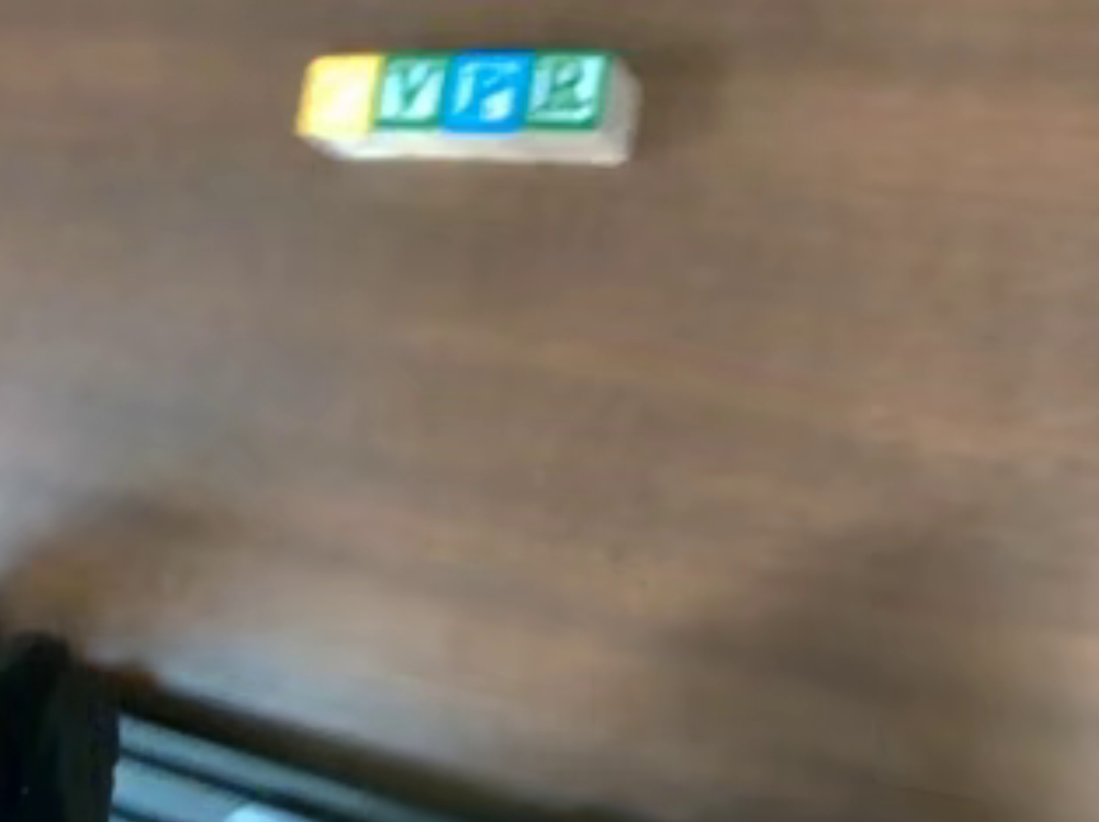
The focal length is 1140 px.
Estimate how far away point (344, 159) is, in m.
0.453
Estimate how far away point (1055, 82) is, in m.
0.371
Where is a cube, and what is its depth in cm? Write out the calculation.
Pixel: (488, 103)
Edges: (302, 106), (635, 106)
Apparent span = 635 - 302 = 333 px
True span ≈ 12.7 cm
Depth = focal length * true span / apparent span = 1140 * 12.7 / 333 = 43.5 cm
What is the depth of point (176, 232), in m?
0.470
